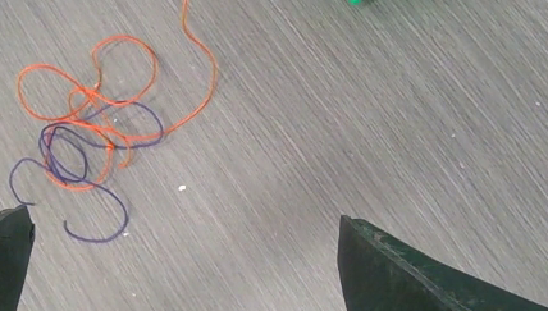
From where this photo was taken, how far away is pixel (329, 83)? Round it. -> 43 cm.
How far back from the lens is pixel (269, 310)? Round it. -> Pixel (269, 310) sits about 43 cm away.
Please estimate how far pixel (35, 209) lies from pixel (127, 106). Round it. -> It comes to 12 cm.
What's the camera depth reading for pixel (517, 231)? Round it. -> Close to 41 cm.
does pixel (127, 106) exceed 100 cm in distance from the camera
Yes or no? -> No
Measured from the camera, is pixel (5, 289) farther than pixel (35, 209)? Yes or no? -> No
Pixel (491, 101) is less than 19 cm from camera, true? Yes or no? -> No
